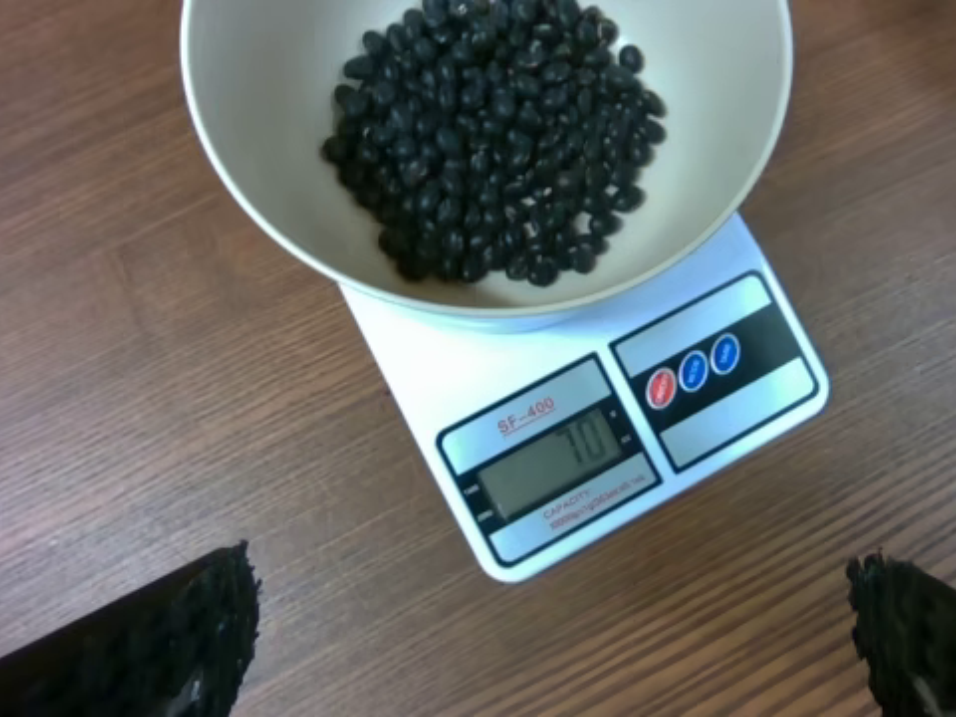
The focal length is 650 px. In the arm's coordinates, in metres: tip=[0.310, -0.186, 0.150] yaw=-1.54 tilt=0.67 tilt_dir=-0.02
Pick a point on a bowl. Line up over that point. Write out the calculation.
Bowl: at (265, 48)
Spot straight below the gripper: (553, 534)
Error right in the picture ≈ -0.093 m
Error up in the picture ≈ 0.149 m
Picture right, in the arm's axes = (cos(yaw), sin(yaw)) = (cos(-1.54), sin(-1.54)) = (0.031, -1.000)
Picture up, in the arm's axes = (-sin(yaw), cos(yaw)) = (1.000, 0.031)
Move = error right × picture right + error up × picture up = -0.093 × (0.031, -1.000) + 0.149 × (1.000, 0.031) = (0.146, 0.098) m
Target = tip + move = (0.310, -0.186) + (0.146, 0.098) = (0.456, -0.088) m
Distance to move = √(0.146² + 0.098²) = 0.176 m
Lined up already (within 0.02 m)? 0.176 ≥ 0.02, so no
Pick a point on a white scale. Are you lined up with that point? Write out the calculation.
White scale: at (584, 415)
Spot straight below the gripper: (553, 534)
Error right in the picture ≈ 0.010 m
Error up in the picture ≈ 0.043 m
Picture right, in the arm's axes = (cos(yaw), sin(yaw)) = (cos(-1.54), sin(-1.54)) = (0.031, -1.000)
Picture up, in the arm's axes = (-sin(yaw), cos(yaw)) = (1.000, 0.031)
Move = error right × picture right + error up × picture up = 0.010 × (0.031, -1.000) + 0.043 × (1.000, 0.031) = (0.043, -0.009) m
Target = tip + move = (0.310, -0.186) + (0.043, -0.009) = (0.353, -0.195) m
Distance to move = √(0.043² + (-0.009)²) = 0.044 m
Lined up (within 0.02 m)? 0.044 ≥ 0.02, so no
